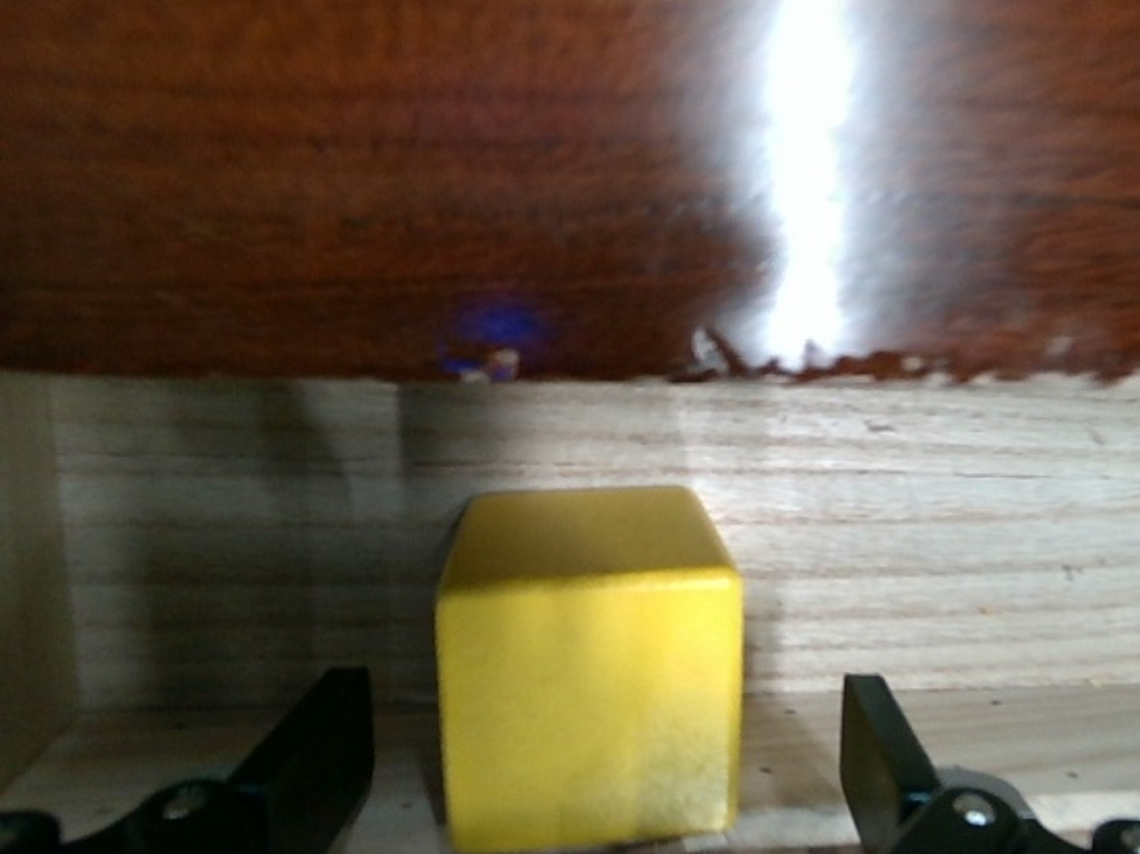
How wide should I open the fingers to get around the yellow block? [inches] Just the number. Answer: 1.9
